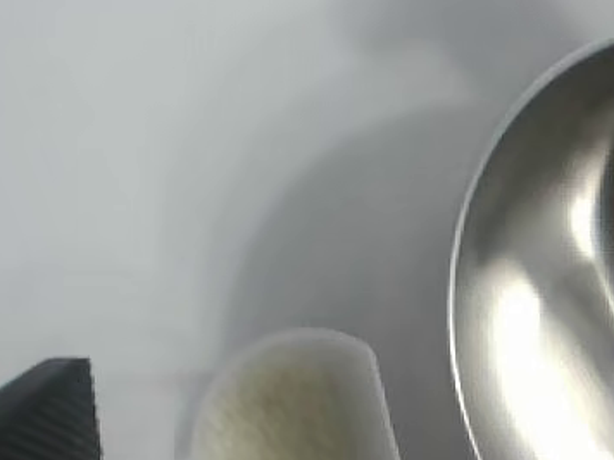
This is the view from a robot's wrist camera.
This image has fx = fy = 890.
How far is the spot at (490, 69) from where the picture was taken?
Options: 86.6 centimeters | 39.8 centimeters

39.8 centimeters

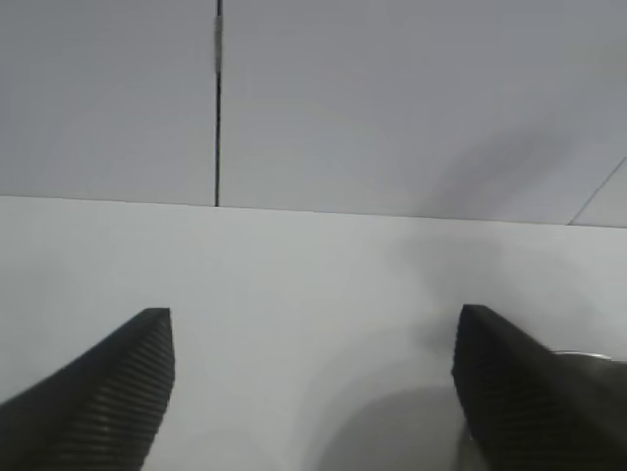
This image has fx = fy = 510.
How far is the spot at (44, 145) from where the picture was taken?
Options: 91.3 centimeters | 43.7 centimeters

43.7 centimeters

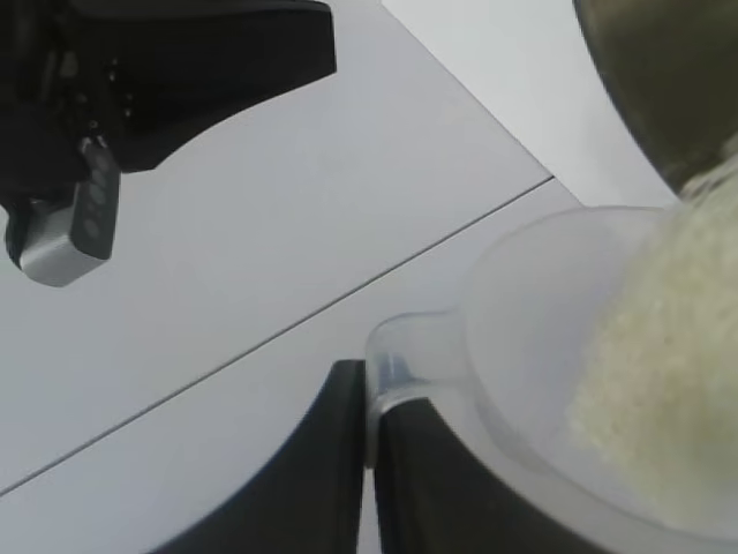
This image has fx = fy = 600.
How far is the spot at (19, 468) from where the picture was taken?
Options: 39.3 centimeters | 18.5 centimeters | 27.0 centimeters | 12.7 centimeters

39.3 centimeters

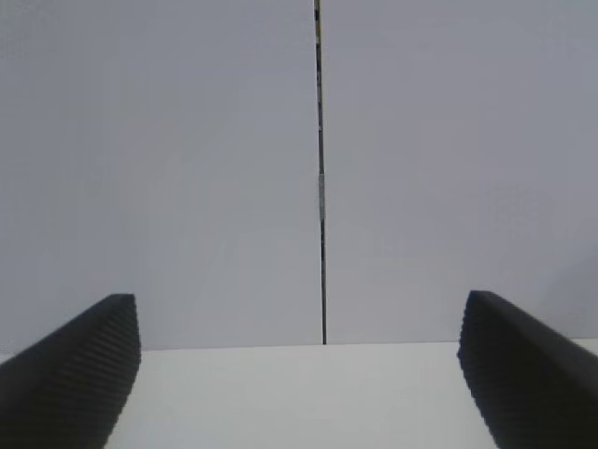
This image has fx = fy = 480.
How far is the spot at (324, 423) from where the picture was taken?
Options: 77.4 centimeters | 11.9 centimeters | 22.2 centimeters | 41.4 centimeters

41.4 centimeters

